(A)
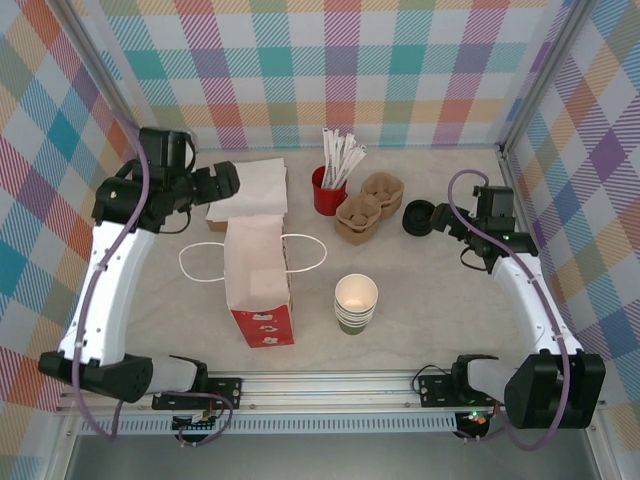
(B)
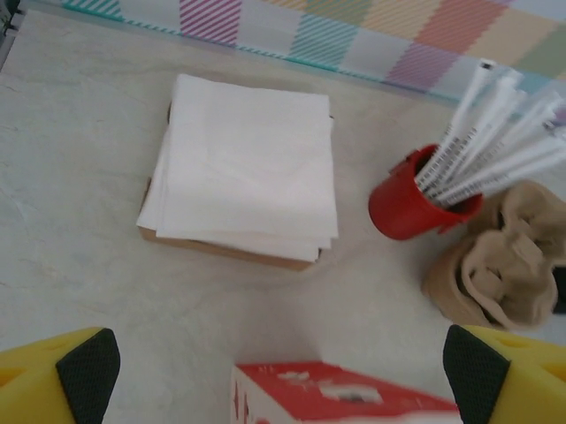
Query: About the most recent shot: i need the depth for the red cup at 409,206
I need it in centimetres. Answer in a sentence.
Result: The red cup at 409,206 appears at a camera distance of 42.2 cm.
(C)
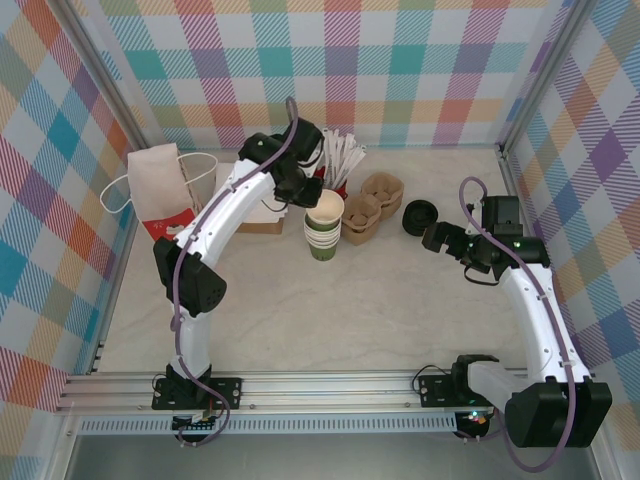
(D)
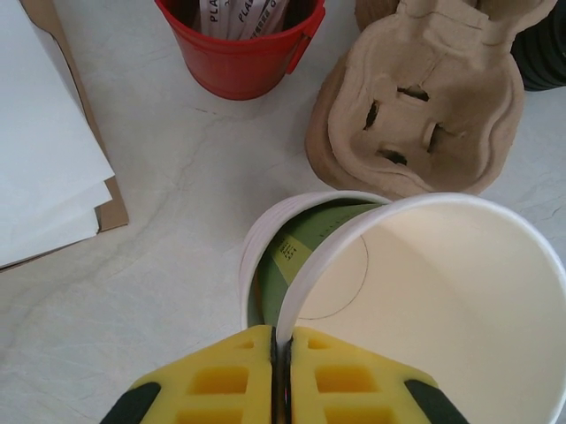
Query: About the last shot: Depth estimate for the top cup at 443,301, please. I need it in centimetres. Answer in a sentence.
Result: The depth of the top cup at 443,301 is 13.5 cm.
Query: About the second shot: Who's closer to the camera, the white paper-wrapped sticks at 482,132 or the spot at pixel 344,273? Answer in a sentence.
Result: Of the two, the white paper-wrapped sticks at 482,132 and the spot at pixel 344,273, the one nearest the camera is the white paper-wrapped sticks at 482,132.
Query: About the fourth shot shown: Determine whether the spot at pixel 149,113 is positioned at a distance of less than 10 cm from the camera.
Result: no
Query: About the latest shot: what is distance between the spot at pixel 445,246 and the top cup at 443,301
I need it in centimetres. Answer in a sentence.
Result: The spot at pixel 445,246 and the top cup at 443,301 sit about 2.4 cm from each other.
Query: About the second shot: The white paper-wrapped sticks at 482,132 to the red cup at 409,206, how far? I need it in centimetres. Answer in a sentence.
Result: The vector from the white paper-wrapped sticks at 482,132 to the red cup at 409,206 has a length of 11.4 cm.
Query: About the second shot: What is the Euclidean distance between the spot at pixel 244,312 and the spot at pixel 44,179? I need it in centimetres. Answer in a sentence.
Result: The Euclidean distance from the spot at pixel 244,312 to the spot at pixel 44,179 measures 29.2 cm.
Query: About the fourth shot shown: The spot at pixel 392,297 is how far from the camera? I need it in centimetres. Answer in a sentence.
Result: Relative to the camera, the spot at pixel 392,297 sits at a depth of 15.0 cm.
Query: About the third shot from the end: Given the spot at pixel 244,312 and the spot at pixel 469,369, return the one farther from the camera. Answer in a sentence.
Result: When the spot at pixel 244,312 and the spot at pixel 469,369 are compared by camera distance, the farther is the spot at pixel 244,312.
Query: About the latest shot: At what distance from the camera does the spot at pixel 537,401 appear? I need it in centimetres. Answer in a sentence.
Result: Measured from the camera, the spot at pixel 537,401 is 10.5 cm away.
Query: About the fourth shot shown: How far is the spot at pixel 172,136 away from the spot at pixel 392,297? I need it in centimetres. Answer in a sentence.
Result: distance from the spot at pixel 172,136 to the spot at pixel 392,297 is roughly 22.0 cm
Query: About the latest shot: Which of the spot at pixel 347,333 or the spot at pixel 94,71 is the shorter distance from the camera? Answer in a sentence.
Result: Of the spot at pixel 347,333 and the spot at pixel 94,71, the camera is closer to the spot at pixel 347,333.
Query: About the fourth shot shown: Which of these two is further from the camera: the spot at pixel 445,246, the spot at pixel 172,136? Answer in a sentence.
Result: Ranking the spot at pixel 445,246 and the spot at pixel 172,136 by depth, the farther comes out as the spot at pixel 172,136.
